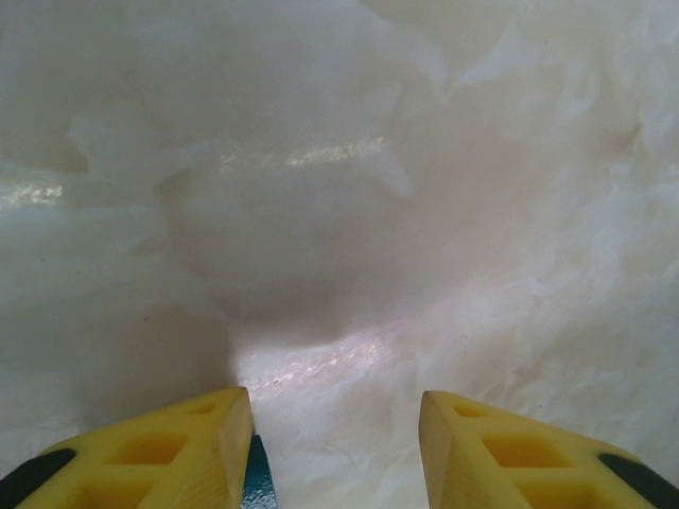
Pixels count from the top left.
### How far is the teal padlock near 256,479 laterally from where the fingertips are?
Centering the tool tip on the teal padlock near 256,479 calls for a sideways translation of 2 cm to the left.

